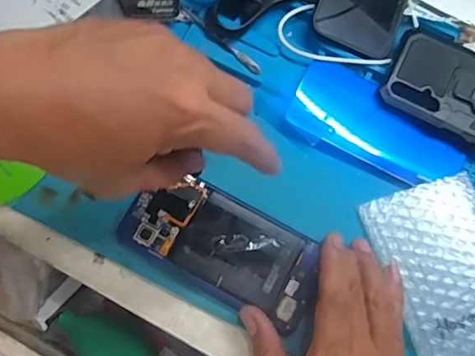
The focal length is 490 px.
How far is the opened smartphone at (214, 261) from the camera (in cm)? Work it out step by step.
Opposite edges: (135, 198), (315, 299)
True size across the line of sight ≈ 15.7 cm
Size in the image = √((315 - 135)² + (299 - 198)²) = 206 px
Depth = focal length × true size / size in the image = 490 × 15.7 / 206 = 37.3 cm
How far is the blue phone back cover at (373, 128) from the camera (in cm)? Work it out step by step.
Opposite edges: (297, 86), (464, 167)
True size across the line of sight ≈ 15.5 cm
Size in the image = √((464 - 297)² + (167 - 86)²) = 186 px
Depth = focal length × true size / size in the image = 490 × 15.5 / 186 = 40.8 cm
